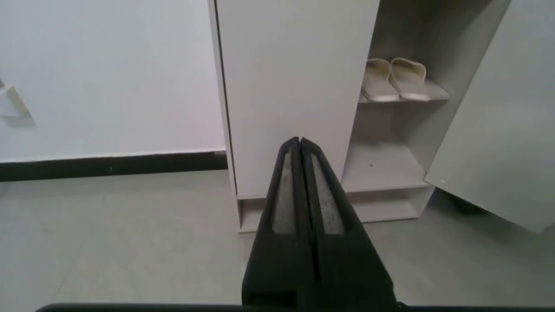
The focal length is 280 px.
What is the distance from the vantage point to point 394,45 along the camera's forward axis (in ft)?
2.554

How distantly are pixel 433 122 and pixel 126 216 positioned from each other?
873 mm

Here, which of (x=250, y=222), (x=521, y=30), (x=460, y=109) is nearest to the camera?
(x=521, y=30)

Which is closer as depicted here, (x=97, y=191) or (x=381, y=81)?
(x=381, y=81)

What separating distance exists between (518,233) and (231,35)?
3.031 feet

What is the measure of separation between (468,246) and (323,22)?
2.348ft

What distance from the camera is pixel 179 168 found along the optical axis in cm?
93.1

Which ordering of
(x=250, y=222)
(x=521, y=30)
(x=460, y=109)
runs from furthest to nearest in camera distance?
1. (x=250, y=222)
2. (x=460, y=109)
3. (x=521, y=30)

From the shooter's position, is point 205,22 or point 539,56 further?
point 205,22

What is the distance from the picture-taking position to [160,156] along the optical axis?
901mm

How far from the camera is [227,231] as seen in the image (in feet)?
2.571

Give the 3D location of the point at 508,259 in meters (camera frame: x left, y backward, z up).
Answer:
(-0.609, -0.749, -0.266)

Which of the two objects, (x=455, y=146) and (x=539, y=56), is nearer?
(x=539, y=56)

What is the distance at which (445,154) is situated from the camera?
26.01 inches

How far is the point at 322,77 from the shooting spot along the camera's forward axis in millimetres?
502

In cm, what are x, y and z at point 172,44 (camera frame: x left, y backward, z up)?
(26.1, -70.5, 28.3)

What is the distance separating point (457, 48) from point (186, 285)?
82.3 cm

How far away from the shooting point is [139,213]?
82.5 centimetres

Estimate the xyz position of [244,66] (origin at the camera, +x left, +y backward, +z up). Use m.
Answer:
(0.053, -0.465, 0.151)

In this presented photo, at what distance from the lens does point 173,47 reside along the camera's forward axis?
70.8 cm

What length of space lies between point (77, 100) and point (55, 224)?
0.357 metres

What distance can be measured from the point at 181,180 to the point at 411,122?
0.718 m

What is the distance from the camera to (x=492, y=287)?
2.287 feet
